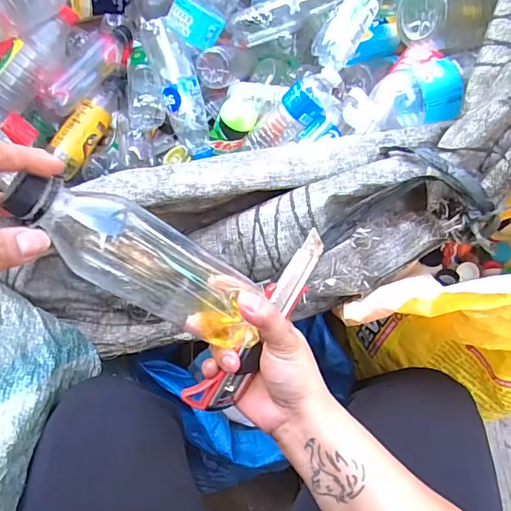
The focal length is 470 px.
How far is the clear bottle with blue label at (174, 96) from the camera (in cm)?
74.6
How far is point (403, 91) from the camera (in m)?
0.61
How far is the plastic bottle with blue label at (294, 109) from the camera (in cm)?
71.2
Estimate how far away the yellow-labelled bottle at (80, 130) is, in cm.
76.6
